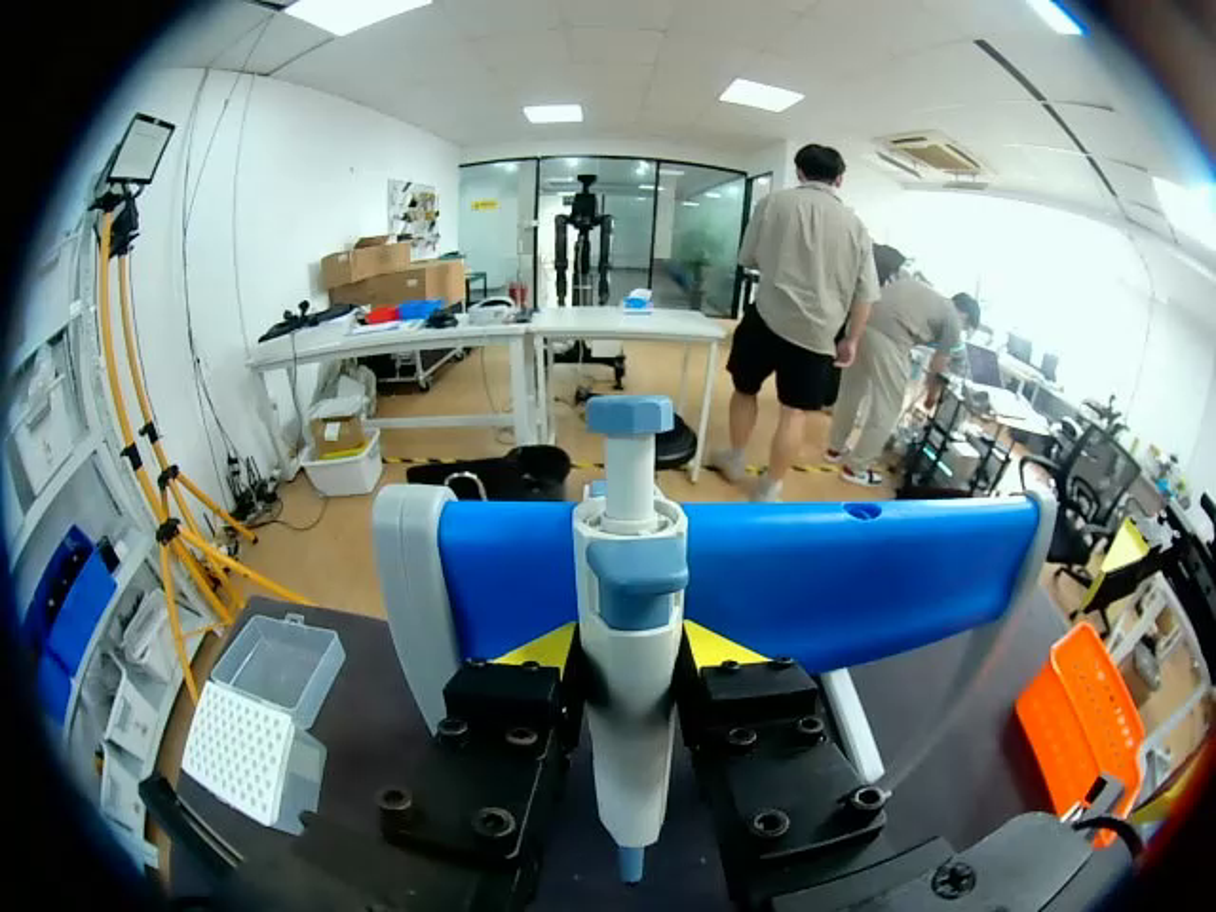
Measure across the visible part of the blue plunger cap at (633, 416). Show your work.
Physical size ≈ 1.9 cm
Endpoints: (588, 416), (671, 416)
Apparent size = 671 - 588 = 83 px
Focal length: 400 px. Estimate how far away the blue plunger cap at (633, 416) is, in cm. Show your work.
Distance = focal length * physical size / apparent size = 400 * 1.9 / 83 = 9.2 cm
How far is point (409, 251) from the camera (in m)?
2.846
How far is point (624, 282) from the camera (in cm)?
518.3
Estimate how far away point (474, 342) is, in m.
1.470
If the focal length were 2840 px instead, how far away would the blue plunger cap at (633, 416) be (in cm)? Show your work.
Distance = focal length * physical size / apparent size = 2840 * 1.9 / 83 = 65.0 cm
